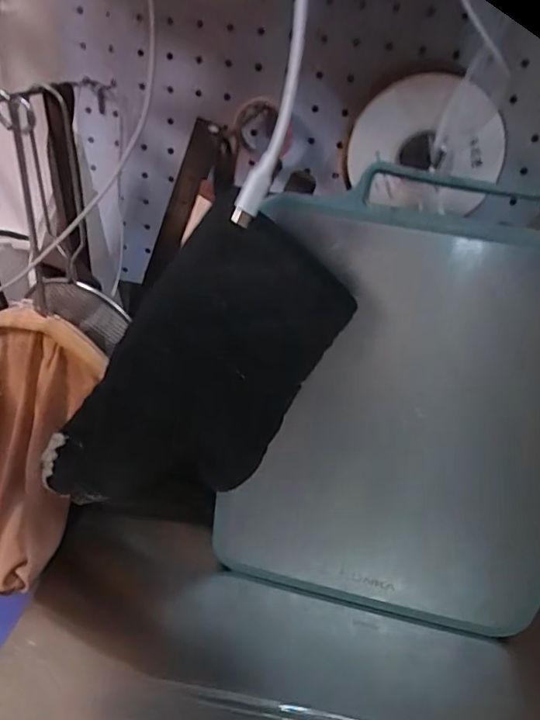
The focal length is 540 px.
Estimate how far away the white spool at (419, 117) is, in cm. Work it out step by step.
Opposite edges: (347, 147), (506, 147)
True size ≈ 10.5 cm
Size in the image = 506 - 347 = 159 px
Distance from the camera = focal length × true size / size in the image = 540 × 10.5 / 159 = 35.7 cm
